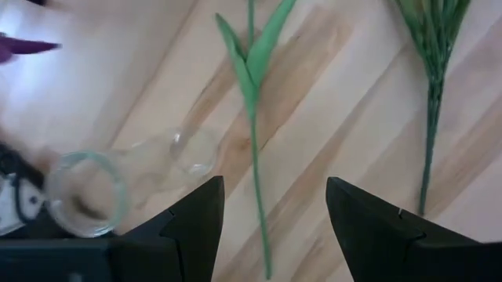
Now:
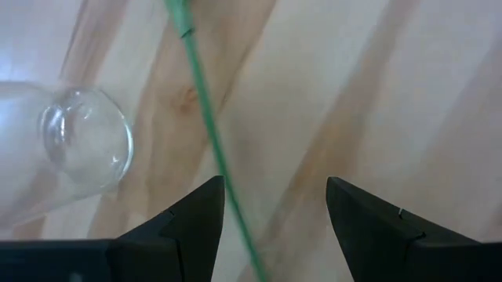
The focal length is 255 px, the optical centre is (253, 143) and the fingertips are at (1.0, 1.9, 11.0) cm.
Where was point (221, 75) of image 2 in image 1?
[264, 134]
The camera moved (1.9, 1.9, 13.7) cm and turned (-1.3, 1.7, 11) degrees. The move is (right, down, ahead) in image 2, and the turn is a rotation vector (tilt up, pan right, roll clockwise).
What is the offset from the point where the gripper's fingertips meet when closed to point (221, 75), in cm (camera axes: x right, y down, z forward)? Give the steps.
Match in image 1: (264, 134)
Lens distortion: small
Corrected for the turn = (264, 134) rotated by (1.3, -1.7, -11) degrees = (254, 127)
Disparity in y = 127 - 75 = 52 px
Pixels from centre = 127 - 143 = -16 px
Depth = (focal length * move down - pixels from centre * move ahead) / disparity = (255 * 1.9 - (-16) * 13.7) / 52 = (484.5 - (-219.2)) / 52 = 703.7 / 52 = 13.5 cm
Right of the camera = (x - centre x) * depth / focal length = (221 - 253) * 13.5 / 255 = -1.7 cm
Down from the camera = (y - centre y) * depth / focal length = (75 - 143) * 13.5 / 255 = -3.6 cm
From the fingertips = (right, down, depth) - fingertips = (-1.7, -3.6, 13.5) - (1.0, 1.9, 11.0) = (-2.7, -5.5, 2.5) cm
Between the fingers? no
